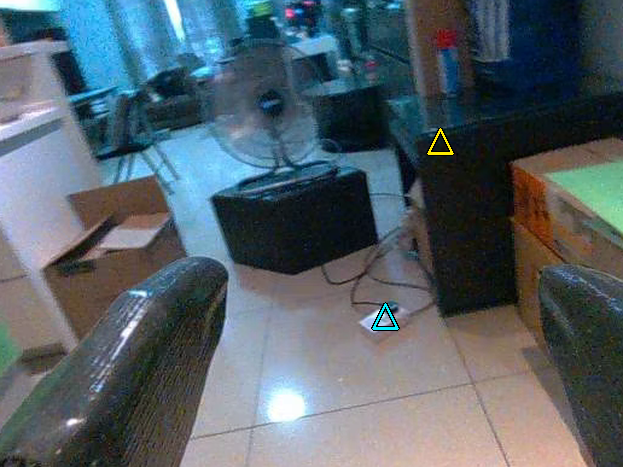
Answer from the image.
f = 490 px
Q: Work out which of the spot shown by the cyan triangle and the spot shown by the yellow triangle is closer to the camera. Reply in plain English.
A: It's the spot shown by the yellow triangle.
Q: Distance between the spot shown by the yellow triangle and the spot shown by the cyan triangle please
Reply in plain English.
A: The distance is about 48.8 centimetres.
